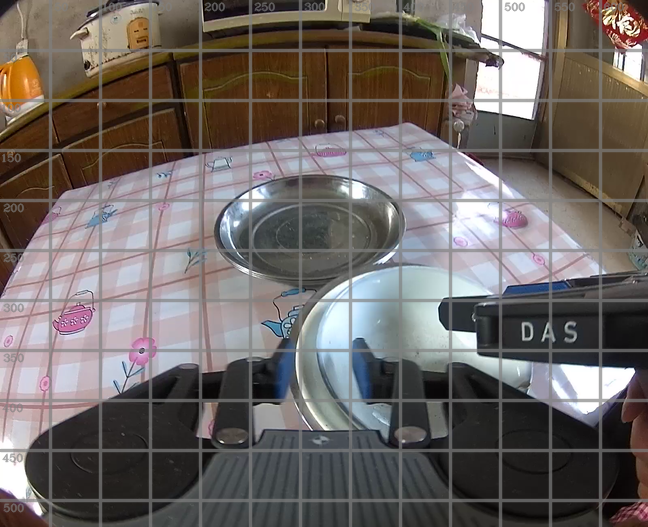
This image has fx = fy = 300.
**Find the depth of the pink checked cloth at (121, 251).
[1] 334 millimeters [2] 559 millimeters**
1

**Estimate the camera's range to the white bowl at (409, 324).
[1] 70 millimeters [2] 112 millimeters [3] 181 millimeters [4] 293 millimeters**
3

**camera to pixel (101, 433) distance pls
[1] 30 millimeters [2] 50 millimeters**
2

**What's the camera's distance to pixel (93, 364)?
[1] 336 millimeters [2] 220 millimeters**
2

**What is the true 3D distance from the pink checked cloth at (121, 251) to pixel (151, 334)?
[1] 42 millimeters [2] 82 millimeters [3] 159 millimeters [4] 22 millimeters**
3

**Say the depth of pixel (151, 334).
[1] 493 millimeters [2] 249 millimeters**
2

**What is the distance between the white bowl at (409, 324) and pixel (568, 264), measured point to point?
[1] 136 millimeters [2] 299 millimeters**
2

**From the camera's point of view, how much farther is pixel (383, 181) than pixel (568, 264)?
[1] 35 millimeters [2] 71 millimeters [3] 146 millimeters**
3

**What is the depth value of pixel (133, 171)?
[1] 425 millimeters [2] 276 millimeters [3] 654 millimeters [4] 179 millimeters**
3

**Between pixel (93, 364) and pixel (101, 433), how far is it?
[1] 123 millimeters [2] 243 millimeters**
2

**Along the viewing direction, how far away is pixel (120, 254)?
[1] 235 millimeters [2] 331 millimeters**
2

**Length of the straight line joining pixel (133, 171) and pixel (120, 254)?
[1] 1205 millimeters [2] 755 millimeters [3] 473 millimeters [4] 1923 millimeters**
3

